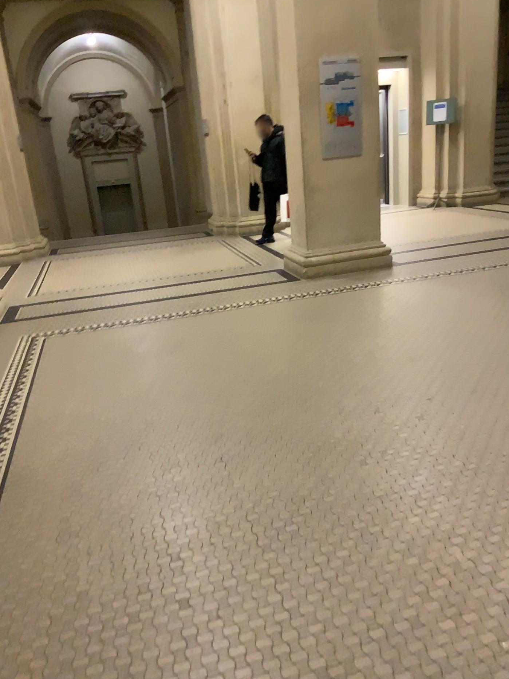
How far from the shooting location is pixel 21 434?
311 centimetres

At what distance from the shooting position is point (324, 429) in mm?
2881

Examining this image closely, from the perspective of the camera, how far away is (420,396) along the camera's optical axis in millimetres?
3120

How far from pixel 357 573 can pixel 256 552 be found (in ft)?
1.18

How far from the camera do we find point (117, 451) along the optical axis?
112 inches

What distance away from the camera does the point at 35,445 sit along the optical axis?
2980mm

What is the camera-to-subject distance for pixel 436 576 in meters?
1.86

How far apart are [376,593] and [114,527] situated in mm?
1027

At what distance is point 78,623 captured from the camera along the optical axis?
180 cm

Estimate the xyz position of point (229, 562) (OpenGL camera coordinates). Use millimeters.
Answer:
(-87, -771, -2006)

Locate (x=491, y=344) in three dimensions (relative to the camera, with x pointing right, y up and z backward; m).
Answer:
(1.51, -0.03, -3.68)

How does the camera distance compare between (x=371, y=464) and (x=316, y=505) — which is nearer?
(x=316, y=505)

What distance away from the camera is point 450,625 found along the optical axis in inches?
66.0

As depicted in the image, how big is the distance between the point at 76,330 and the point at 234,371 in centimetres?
193

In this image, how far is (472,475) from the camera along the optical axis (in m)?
2.39

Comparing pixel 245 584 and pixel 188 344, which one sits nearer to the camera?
pixel 245 584

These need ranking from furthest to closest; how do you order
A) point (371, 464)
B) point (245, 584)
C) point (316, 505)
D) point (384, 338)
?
1. point (384, 338)
2. point (371, 464)
3. point (316, 505)
4. point (245, 584)

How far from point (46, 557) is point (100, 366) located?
1.99m

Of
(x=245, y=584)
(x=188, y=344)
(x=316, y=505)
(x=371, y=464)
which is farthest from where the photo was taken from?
(x=188, y=344)

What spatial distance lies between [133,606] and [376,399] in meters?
1.74

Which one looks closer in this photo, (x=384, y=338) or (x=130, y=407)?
(x=130, y=407)

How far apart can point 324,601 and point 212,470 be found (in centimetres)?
92

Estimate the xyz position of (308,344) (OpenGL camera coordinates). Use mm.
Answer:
(378, -35, -4059)
